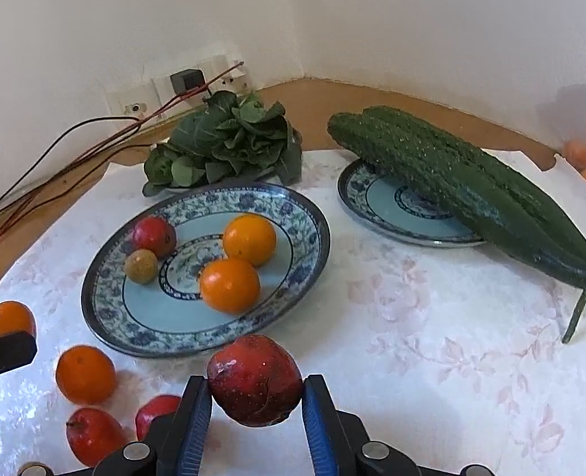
The camera sees the spot at pixel (341, 398) at a depth of 15.2 cm.
Taking depth into account, the spot at pixel (112, 344) and the spot at pixel (323, 163) are 26.9 cm apart.
The spot at pixel (323, 163) lies at roughly 35.9 cm from the camera.
The range from the camera to the spot at pixel (401, 145) is 25.1 cm.
The image puts the spot at pixel (112, 344) at a depth of 17.0 cm.
